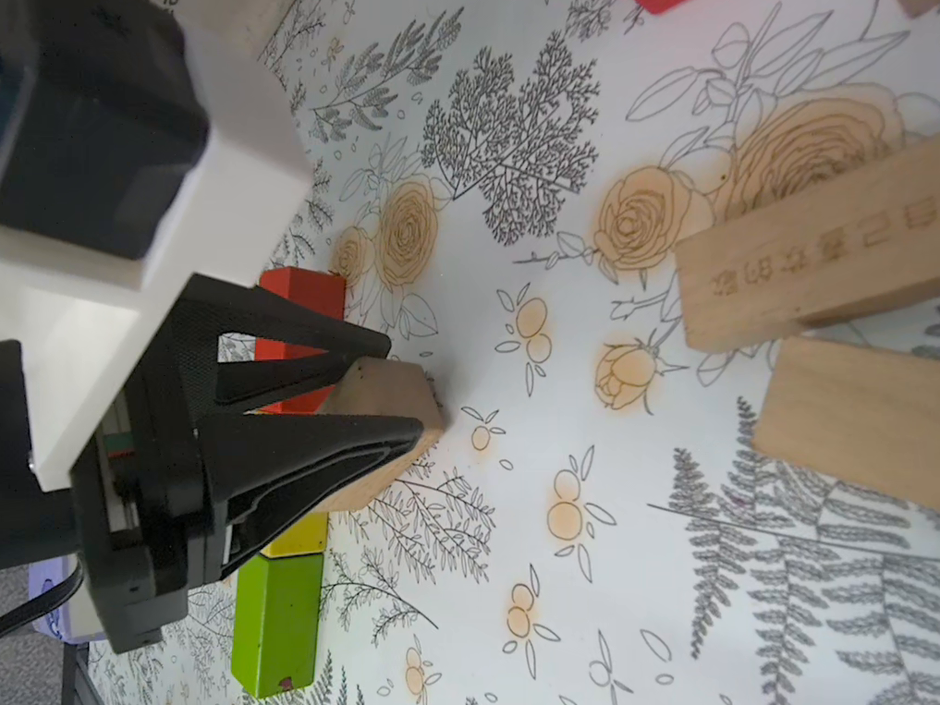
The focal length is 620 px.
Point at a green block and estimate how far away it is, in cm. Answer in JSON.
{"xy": [276, 581], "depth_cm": 28.2}
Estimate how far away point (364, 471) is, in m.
0.210
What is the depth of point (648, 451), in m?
0.170
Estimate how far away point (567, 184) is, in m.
0.192
